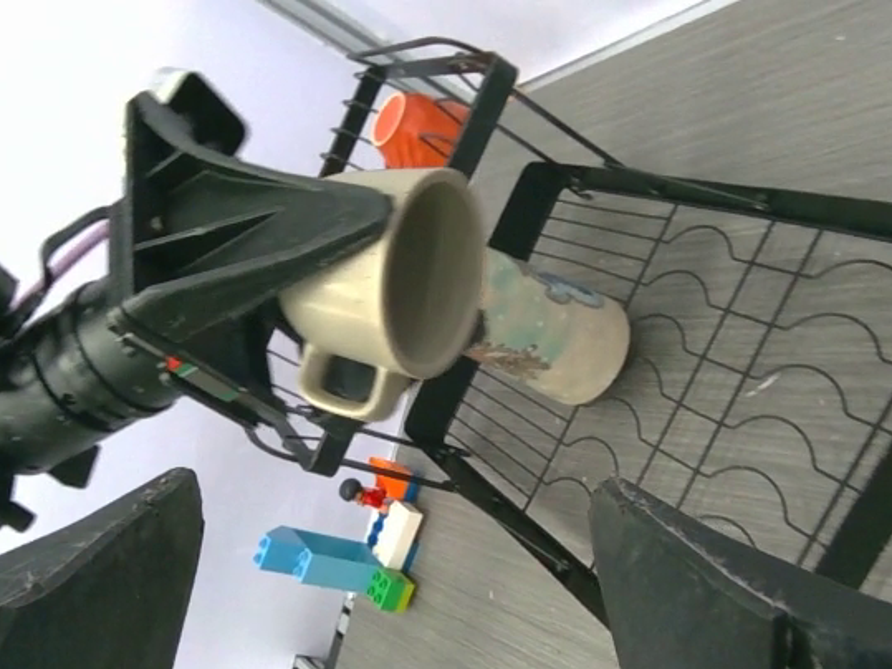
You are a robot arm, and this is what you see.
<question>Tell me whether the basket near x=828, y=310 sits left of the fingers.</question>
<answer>no</answer>
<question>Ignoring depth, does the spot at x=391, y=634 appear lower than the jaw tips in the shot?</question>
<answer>yes</answer>
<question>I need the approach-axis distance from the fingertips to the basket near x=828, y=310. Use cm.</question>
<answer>23.9 cm</answer>
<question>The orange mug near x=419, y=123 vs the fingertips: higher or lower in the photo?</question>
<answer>higher</answer>
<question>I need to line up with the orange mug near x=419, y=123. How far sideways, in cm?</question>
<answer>1.1 cm right</answer>
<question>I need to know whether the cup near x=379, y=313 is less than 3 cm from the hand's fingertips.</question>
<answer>no</answer>
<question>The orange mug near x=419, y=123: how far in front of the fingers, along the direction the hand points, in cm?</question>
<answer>35.5 cm</answer>
